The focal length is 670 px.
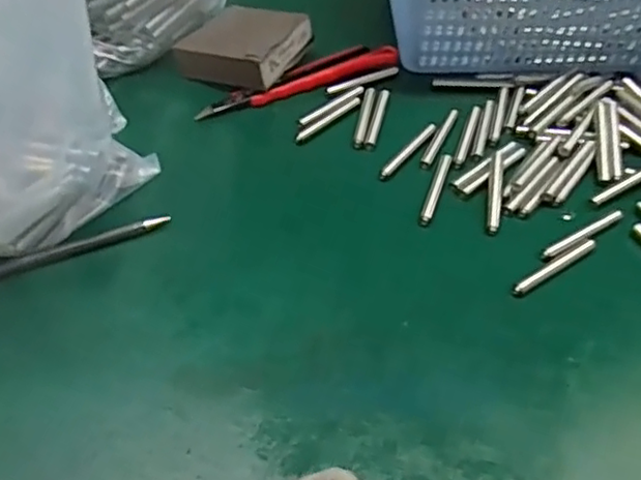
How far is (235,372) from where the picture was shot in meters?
0.342

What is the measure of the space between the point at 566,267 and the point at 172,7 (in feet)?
1.100

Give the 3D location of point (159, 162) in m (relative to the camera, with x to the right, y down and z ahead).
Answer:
(-0.108, -0.052, 0.452)

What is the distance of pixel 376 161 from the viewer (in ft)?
1.464

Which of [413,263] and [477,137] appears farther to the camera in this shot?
[477,137]

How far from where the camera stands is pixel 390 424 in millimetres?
324

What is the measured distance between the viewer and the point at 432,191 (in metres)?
0.417

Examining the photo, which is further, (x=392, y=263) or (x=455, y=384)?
(x=392, y=263)

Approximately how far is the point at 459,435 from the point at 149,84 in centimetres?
35.0

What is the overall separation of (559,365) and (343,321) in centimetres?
11.2

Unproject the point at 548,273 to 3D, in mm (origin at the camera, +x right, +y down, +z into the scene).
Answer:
(125, 18, 373)

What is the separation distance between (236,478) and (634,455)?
0.593 ft

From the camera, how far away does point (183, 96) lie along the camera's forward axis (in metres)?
0.501

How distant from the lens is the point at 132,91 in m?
0.512

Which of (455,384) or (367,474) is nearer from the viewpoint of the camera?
(367,474)

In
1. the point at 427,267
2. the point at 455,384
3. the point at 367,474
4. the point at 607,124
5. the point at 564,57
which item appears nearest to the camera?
the point at 367,474

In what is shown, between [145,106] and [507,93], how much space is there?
265 mm

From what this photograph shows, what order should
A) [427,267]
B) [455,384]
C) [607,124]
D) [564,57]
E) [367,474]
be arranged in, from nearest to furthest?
[367,474] → [455,384] → [427,267] → [607,124] → [564,57]

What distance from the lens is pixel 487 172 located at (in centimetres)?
42.8

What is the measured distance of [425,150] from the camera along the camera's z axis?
0.446 metres

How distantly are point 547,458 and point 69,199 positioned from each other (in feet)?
0.946

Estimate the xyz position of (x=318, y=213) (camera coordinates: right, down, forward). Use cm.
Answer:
(-0.1, -1.6, 41.7)

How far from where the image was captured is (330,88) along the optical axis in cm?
49.2
